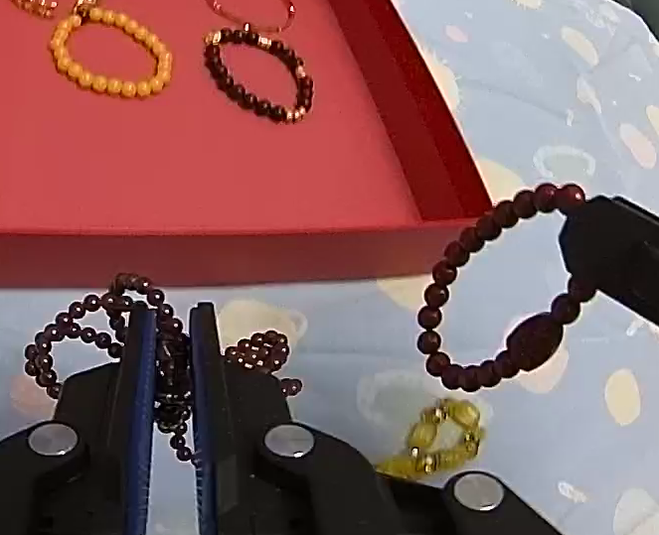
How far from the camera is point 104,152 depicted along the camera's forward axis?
25.7 centimetres

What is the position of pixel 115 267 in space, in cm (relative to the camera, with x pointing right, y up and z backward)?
(-7.7, -0.1, -21.2)

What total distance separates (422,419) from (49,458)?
0.215 meters

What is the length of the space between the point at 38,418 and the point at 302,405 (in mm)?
104

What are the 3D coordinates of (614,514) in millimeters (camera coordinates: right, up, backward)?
(163, -138, -292)

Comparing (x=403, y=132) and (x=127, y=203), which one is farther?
(x=403, y=132)

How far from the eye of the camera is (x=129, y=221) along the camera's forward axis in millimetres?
248

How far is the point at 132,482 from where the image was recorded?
3.02 inches

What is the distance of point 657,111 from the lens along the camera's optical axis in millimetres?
544

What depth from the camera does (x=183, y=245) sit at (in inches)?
8.17

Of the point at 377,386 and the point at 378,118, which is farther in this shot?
the point at 378,118

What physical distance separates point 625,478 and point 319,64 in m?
0.303

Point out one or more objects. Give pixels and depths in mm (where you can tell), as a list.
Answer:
- dark garnet bead bracelet (257, 74)
- round dark red bead bracelet (464, 253)
- chunky orange bead bracelet (111, 52)
- shallow square red box (171, 250): 209 mm
- yellow bead bracelet (441, 437)

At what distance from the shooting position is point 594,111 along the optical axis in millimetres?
470

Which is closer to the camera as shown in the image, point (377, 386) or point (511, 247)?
point (377, 386)

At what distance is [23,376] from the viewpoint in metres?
0.200

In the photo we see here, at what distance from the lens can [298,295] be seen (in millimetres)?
268

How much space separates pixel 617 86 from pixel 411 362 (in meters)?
0.405
